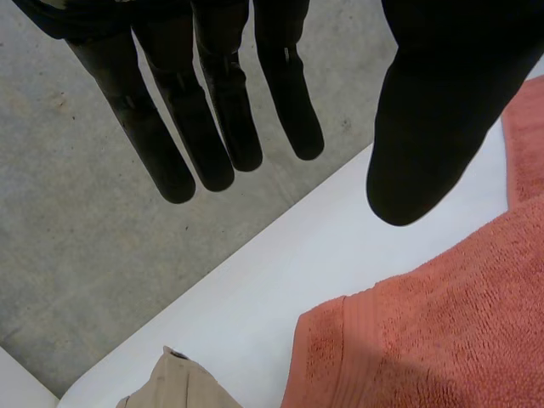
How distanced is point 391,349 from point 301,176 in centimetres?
53.9

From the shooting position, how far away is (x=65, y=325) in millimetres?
589

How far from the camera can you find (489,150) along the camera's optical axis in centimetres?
41.0

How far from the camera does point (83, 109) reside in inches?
22.73

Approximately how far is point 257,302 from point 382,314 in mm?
234

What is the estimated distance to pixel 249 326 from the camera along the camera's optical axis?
16.14 inches

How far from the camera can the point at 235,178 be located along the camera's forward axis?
67.9 centimetres

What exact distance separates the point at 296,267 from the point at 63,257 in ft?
1.36

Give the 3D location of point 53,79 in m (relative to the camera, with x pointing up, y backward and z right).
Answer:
(0.216, -0.559, -0.372)

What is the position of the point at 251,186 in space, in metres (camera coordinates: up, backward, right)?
(0.042, -0.692, -0.045)

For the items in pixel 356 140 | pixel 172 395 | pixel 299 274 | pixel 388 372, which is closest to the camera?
pixel 388 372

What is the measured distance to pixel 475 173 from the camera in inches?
15.05

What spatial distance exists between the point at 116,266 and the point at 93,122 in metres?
0.26

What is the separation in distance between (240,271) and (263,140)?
279mm

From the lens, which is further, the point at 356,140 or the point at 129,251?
the point at 356,140

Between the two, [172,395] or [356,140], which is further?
[356,140]

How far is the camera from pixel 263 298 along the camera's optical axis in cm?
45.1

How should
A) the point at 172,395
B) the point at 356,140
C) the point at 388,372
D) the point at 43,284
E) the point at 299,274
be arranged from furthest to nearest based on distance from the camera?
the point at 356,140 > the point at 43,284 > the point at 299,274 > the point at 172,395 > the point at 388,372

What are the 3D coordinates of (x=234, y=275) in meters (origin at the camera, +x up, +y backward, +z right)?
(-0.119, -0.577, -0.067)

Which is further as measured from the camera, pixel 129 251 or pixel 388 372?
pixel 129 251

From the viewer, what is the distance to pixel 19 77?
1.782 feet

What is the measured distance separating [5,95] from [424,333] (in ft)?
2.22

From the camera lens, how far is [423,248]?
32.8 centimetres
